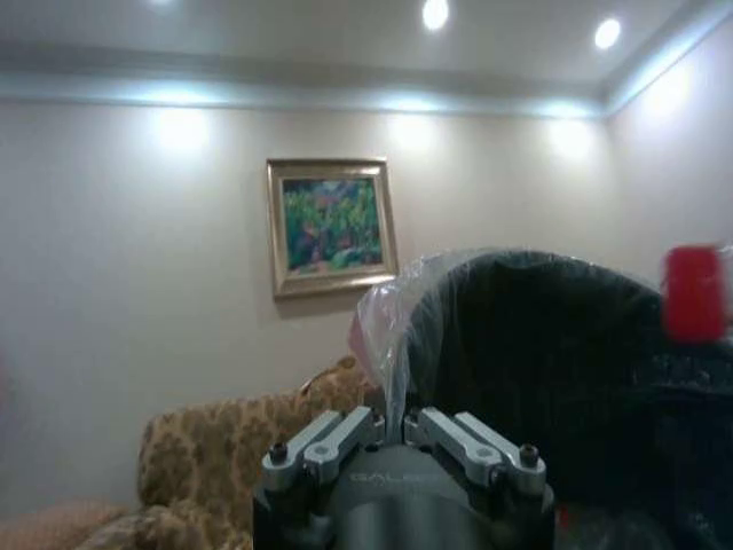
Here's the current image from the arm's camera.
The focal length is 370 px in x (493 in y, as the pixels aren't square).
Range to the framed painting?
About 2.34 meters
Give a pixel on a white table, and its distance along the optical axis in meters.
Not visible
